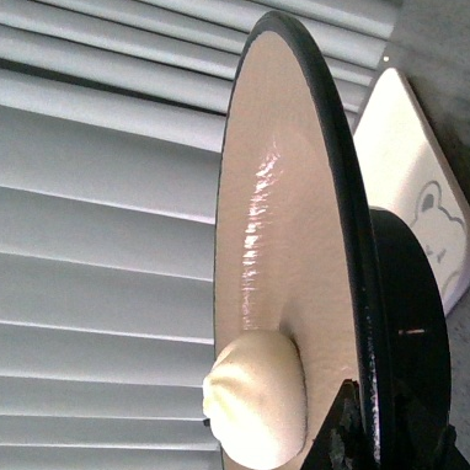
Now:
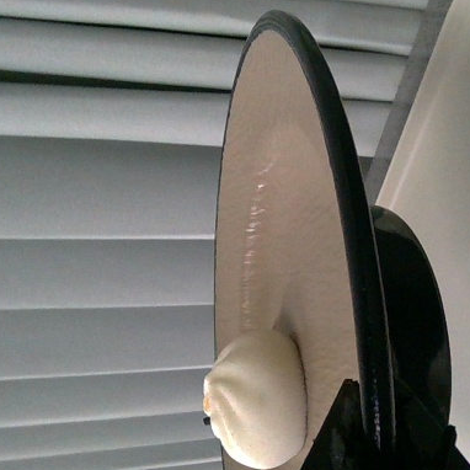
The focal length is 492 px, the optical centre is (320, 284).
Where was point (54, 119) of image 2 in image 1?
[140, 108]
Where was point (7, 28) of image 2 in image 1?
[130, 49]
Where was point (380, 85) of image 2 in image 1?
[350, 124]
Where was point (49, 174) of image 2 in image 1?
[118, 147]
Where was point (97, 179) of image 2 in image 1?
[150, 157]
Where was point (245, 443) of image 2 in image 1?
moved
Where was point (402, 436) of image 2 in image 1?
on the gripper
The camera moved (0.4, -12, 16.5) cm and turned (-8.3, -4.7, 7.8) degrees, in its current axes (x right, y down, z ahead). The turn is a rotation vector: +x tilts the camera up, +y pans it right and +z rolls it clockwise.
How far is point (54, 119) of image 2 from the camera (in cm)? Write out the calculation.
In image 1: (140, 108)
Lens distortion: small
Corrected for the turn = (140, 108) rotated by (8.3, 4.7, -7.8) degrees = (148, 54)
Parallax in x = 148 - 54 = 94 px
Pixels from centre = 148 - 320 = -172 px
Depth = (focal length * move right - pixels from centre * move ahead) / parallax = (492 * 0.4 - (-172) * 16.5) / 94 = (196.8 - (-2838)) / 94 = 3034.8 / 94 = 32.3 cm
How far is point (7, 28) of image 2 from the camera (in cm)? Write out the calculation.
In image 1: (130, 49)
Lens distortion: small
Corrected for the turn = (130, 49) rotated by (8.3, 4.7, -7.8) degrees = (126, -8)
Parallax in x = 126 - 7 = 119 px
Pixels from centre = 126 - 320 = -194 px
Depth = (focal length * move right - pixels from centre * move ahead) / parallax = (492 * 0.4 - (-194) * 16.5) / 119 = (196.8 - (-3201)) / 119 = 3397.8 / 119 = 28.6 cm
